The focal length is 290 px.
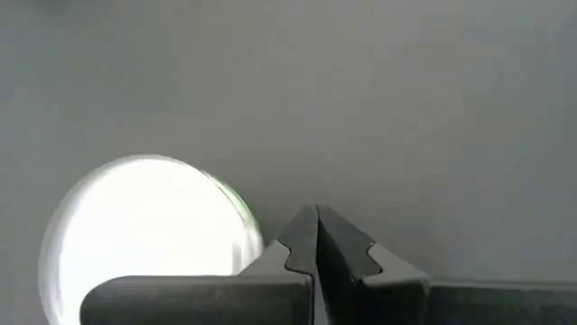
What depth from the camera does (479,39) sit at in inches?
6.12

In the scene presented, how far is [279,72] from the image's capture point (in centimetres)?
16.5

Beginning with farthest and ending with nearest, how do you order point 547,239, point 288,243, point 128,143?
point 128,143, point 547,239, point 288,243

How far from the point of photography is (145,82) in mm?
173

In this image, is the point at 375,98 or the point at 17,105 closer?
the point at 375,98

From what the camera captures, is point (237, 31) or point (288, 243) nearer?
point (288, 243)

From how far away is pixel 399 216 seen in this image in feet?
0.475

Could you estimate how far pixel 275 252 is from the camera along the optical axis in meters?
0.068

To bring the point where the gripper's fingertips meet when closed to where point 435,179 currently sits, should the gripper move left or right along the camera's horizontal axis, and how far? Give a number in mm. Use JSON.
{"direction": "right", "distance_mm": 63}

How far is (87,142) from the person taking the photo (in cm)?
17.0

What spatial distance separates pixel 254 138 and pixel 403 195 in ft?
0.271

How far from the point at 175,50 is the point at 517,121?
0.191 metres

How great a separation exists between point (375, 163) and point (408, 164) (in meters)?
0.017

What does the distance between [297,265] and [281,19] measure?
151 millimetres

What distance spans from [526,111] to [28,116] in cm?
28.2

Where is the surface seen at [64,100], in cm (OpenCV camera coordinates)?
(-13.7, -3.9, 17.6)

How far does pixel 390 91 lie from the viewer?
0.512 feet

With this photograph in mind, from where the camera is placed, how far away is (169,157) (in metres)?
0.163

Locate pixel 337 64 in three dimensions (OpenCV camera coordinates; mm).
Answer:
(27, -55, 162)

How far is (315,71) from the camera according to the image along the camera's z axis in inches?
6.39

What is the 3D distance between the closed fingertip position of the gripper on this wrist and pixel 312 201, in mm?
42

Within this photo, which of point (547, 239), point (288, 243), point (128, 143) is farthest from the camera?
point (128, 143)

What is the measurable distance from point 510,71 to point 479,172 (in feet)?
0.187

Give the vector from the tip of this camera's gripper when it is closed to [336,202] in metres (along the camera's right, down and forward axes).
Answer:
(0.014, 0.001, 0.040)

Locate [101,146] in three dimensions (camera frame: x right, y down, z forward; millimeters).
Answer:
(-109, -10, 169)

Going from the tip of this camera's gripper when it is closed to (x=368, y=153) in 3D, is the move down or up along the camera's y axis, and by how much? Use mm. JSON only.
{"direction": "up", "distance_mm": 24}

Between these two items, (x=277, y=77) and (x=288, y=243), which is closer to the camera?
(x=288, y=243)
